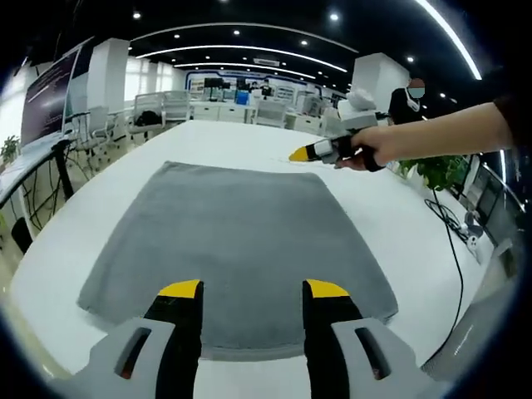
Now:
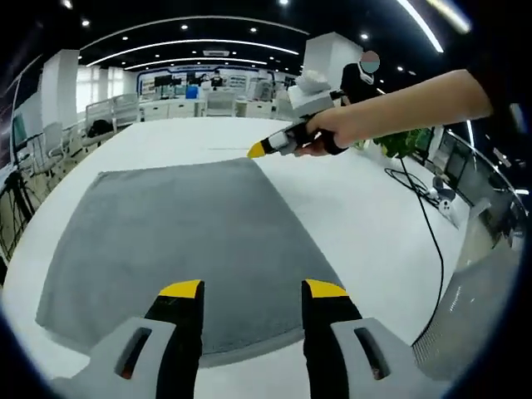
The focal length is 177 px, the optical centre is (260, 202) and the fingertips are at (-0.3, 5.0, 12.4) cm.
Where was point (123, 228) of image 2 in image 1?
[186, 219]
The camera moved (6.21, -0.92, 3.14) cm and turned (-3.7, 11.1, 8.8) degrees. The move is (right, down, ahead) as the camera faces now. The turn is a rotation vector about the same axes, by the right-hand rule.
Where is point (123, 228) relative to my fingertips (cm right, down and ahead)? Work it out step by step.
In image 1: (186, 219)
Lens distortion: too large to triangulate
Estimated depth ≈ 19.4 cm
Right of the camera ≈ -19.6 cm
Down from the camera ≈ 3.7 cm
From the fingertips = (right, down, depth) - fingertips = (-19.6, 3.7, 19.4) - (-0.3, 5.0, 12.4) = (-19.3, -1.3, 7.0) cm
Would the fingertips close on that exact spot? no
